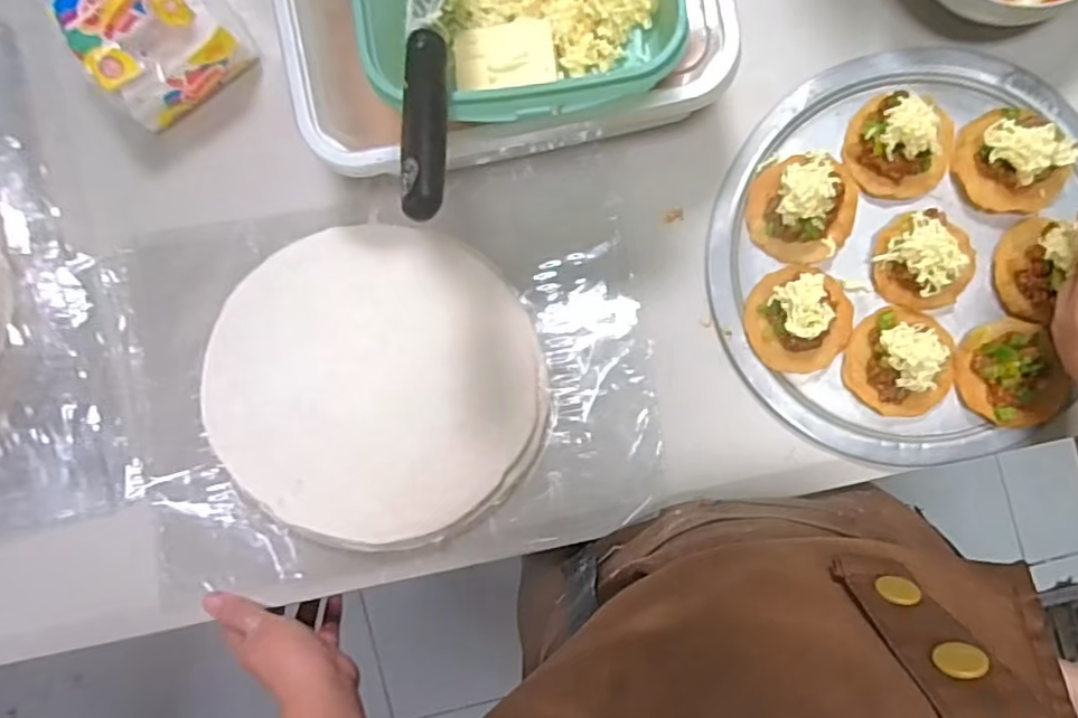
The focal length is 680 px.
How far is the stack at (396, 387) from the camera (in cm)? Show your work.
Endpoints: (200, 391), (549, 391)
Real size ≈ 26.8 cm
Apparent size = 549 - 200 = 349 px
Depth = focal length * real size / apparent size = 680 * 26.8 / 349 = 52.2 cm
